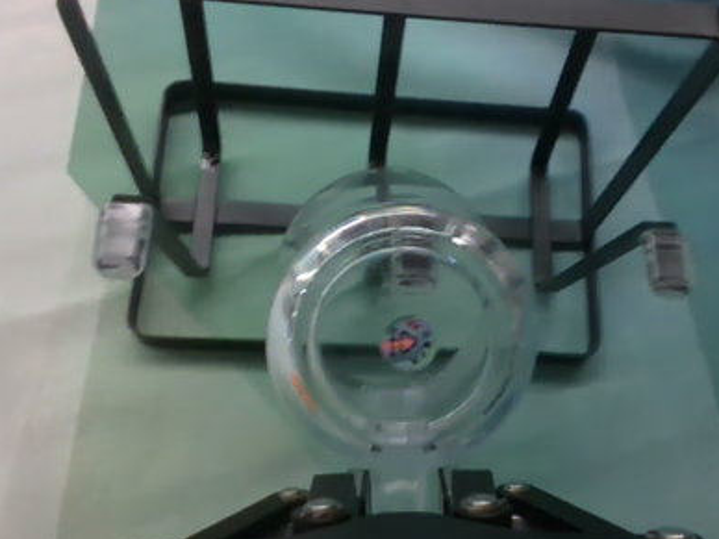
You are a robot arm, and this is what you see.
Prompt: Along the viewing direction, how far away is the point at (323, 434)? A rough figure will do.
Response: 0.22 meters

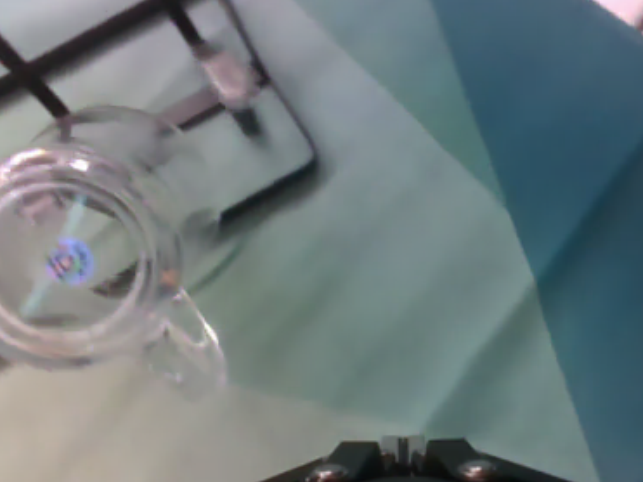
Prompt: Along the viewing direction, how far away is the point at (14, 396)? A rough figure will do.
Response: 0.40 meters

